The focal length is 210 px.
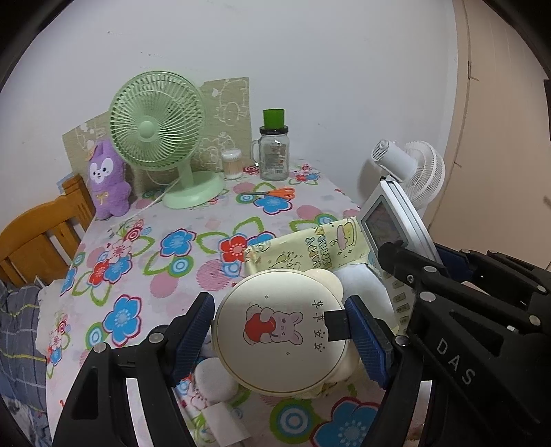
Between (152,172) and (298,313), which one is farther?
(152,172)

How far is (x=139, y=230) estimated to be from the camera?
40.9 cm

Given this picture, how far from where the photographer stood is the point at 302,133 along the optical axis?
620mm

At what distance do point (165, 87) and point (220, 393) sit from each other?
1.494 ft

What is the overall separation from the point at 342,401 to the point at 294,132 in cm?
67.8

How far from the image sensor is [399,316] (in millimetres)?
125

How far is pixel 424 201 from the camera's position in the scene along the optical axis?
581mm

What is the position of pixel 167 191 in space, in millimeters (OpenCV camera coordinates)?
(-281, -124, 477)

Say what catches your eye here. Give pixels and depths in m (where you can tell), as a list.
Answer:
- remote (393, 220): 0.126 m
- wooden chair (38, 237)
- green desk fan (155, 131): 0.297 m
- purple plush (105, 179): 0.396 m
- cotton swab tub (231, 164): 0.536 m
- box (310, 251): 0.250 m

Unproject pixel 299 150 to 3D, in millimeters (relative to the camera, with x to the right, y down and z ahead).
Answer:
(71, -298, 656)

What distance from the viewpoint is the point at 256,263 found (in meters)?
0.216

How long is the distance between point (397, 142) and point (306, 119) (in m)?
0.465

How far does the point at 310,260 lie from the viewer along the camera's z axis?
0.259m

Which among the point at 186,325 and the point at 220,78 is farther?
the point at 220,78

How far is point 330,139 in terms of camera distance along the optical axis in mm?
663

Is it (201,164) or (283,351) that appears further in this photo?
(201,164)

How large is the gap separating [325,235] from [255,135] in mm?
467

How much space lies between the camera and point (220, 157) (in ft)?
1.922
